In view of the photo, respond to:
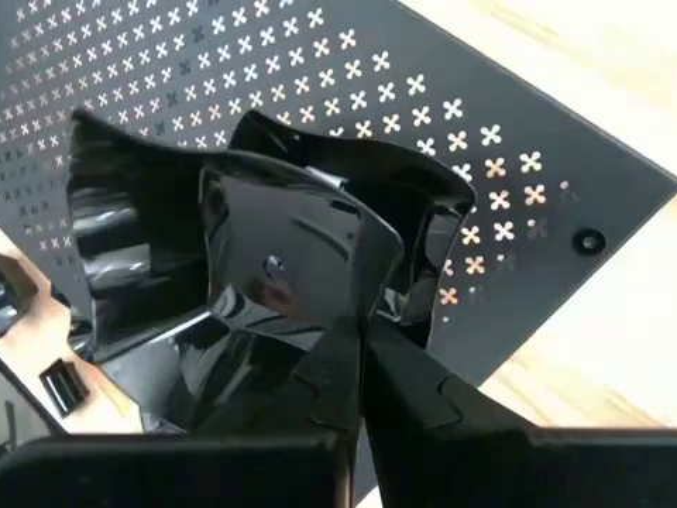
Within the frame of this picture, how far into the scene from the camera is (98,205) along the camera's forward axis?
0.14 metres

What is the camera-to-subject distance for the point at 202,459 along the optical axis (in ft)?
0.11

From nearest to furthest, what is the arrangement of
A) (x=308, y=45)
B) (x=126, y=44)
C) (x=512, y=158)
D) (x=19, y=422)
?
(x=512, y=158) → (x=308, y=45) → (x=126, y=44) → (x=19, y=422)

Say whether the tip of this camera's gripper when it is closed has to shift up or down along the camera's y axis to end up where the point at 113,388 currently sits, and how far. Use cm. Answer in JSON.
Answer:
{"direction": "down", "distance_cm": 13.6}

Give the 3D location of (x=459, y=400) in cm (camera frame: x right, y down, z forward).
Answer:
(1.7, 2.1, 6.6)

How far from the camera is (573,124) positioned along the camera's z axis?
14.6cm

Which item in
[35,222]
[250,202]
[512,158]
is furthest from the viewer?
[35,222]

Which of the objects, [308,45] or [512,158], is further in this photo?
[308,45]

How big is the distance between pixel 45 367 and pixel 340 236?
592 millimetres

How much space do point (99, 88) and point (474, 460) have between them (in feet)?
0.81

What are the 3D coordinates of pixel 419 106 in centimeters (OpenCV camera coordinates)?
(2.9, -5.2, 16.4)

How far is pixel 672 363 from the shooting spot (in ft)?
0.93

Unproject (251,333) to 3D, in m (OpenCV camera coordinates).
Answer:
(-0.027, 0.025, 0.140)

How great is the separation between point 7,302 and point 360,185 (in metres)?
0.56

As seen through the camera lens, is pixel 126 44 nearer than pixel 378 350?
No

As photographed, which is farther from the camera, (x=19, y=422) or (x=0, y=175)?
(x=19, y=422)

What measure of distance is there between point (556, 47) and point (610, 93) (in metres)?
0.04

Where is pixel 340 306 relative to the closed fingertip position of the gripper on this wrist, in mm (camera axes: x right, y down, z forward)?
(-6, -4, 17)

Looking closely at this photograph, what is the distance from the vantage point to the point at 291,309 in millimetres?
135

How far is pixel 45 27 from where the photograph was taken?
0.23 m

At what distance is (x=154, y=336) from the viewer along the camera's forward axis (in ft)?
0.46

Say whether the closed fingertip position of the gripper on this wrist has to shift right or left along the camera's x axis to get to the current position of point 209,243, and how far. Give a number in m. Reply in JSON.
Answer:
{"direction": "left", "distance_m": 0.047}

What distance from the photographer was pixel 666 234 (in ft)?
0.89

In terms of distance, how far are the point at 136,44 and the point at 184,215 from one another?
0.12m

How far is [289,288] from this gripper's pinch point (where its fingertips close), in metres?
0.03

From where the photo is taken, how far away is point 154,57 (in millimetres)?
207

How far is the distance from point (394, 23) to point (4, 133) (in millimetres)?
242
